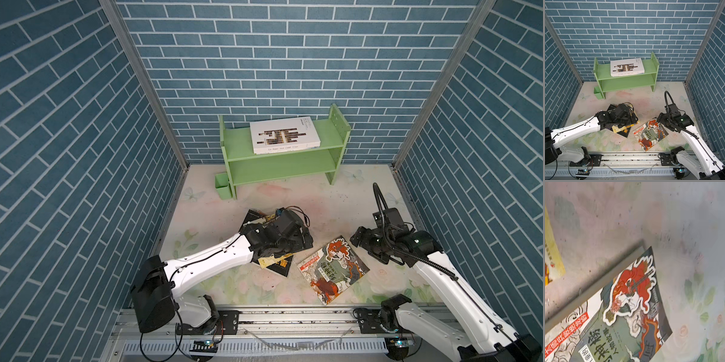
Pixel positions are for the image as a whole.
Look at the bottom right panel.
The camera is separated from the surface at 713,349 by 0.531m.
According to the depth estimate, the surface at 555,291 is 0.229m from the camera.
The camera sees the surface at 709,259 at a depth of 0.491m.
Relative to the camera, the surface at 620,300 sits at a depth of 0.288m.
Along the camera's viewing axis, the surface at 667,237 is 0.381m out.
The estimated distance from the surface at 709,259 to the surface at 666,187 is 0.196m.
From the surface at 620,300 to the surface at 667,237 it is 0.153m.
